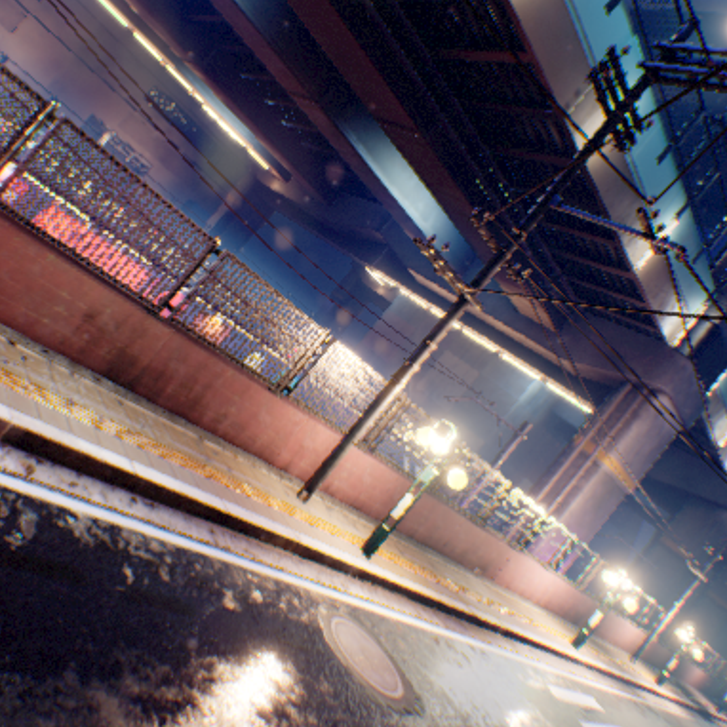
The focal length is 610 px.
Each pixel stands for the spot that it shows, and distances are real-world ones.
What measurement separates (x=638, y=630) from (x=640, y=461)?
26.0 ft

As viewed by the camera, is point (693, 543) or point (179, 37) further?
point (693, 543)

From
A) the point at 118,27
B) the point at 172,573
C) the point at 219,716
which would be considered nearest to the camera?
the point at 219,716

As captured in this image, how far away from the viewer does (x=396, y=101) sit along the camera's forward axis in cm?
1484

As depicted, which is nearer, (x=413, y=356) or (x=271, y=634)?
(x=271, y=634)

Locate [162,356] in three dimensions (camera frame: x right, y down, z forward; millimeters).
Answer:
(-2656, -123, 7874)

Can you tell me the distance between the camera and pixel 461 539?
14867 mm

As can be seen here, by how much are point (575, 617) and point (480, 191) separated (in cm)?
1421

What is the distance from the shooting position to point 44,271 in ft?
21.2

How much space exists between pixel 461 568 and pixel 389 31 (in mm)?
12614

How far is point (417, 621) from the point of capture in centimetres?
993

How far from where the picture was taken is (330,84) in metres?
19.3

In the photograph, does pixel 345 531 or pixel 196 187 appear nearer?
pixel 345 531

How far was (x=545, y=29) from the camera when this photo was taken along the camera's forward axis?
469 inches

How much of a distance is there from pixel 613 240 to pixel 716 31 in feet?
57.6

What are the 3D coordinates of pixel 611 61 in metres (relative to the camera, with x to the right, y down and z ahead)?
(3.91, -4.81, 9.41)

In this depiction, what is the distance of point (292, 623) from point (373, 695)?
3.55ft

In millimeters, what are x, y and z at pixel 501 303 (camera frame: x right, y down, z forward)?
(5701, -2683, 25959)

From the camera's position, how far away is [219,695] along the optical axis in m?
4.72

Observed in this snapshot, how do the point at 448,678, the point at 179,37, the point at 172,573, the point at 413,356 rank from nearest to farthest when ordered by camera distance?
1. the point at 172,573
2. the point at 448,678
3. the point at 413,356
4. the point at 179,37

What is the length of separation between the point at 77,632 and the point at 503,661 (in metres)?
9.49

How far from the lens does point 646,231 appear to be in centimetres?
860

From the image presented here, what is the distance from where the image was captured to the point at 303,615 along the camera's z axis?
6.96m
